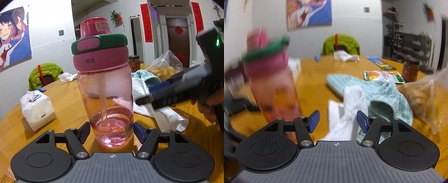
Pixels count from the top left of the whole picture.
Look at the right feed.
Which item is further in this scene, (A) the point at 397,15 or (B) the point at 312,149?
(A) the point at 397,15

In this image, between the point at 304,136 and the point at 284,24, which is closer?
the point at 304,136

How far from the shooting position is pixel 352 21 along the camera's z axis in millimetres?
1422

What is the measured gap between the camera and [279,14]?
1.186 metres

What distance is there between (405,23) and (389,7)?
3.477 feet

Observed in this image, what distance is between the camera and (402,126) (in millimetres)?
78

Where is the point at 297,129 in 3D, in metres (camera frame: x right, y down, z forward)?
(-0.031, 0.030, 0.072)

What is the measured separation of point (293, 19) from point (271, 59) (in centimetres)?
170.0

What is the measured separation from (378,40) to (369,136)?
74.89 inches

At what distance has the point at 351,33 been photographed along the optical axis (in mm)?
1512

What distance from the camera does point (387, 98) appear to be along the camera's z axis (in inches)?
7.22

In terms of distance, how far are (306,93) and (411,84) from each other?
308mm

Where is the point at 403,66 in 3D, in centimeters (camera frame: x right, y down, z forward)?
(26.1, -9.1, 35.2)

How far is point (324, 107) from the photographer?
0.856 ft

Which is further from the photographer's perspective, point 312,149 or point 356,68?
point 356,68

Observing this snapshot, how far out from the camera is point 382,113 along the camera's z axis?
0.583 ft

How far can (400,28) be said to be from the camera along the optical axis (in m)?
2.794
